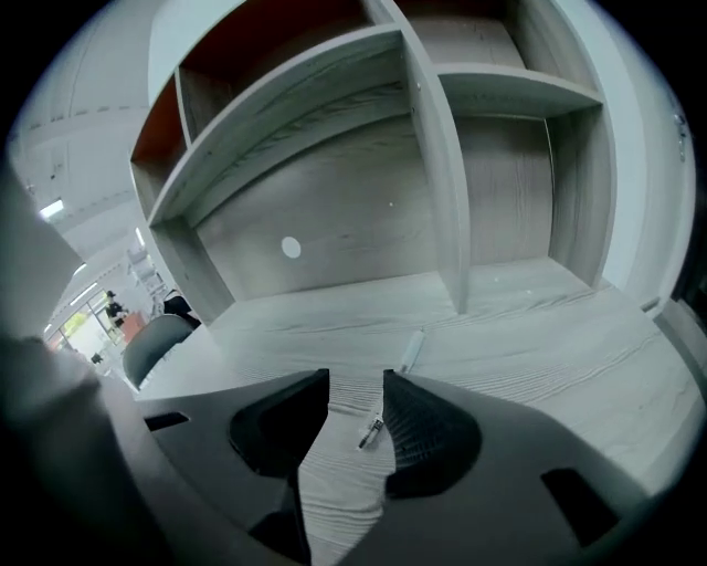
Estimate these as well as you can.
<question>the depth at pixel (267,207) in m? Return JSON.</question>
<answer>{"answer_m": 0.312}</answer>
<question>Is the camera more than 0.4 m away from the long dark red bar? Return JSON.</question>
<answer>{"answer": null}</answer>
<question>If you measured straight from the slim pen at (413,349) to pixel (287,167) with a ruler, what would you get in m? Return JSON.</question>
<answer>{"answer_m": 0.363}</answer>
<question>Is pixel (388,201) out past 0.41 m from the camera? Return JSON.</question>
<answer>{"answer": false}</answer>
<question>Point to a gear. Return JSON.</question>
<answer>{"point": null}</answer>
